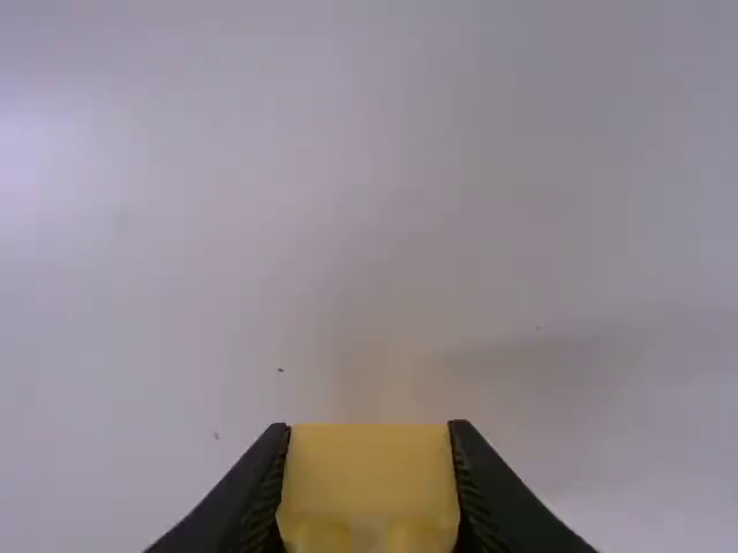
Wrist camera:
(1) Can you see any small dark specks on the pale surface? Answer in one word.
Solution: Yes
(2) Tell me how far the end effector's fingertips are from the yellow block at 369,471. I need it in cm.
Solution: 1.4
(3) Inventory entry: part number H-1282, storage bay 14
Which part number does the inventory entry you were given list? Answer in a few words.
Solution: H-1282
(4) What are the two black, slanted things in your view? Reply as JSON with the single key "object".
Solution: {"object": "gripper fingers"}
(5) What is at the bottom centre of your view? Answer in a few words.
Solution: A yellow block
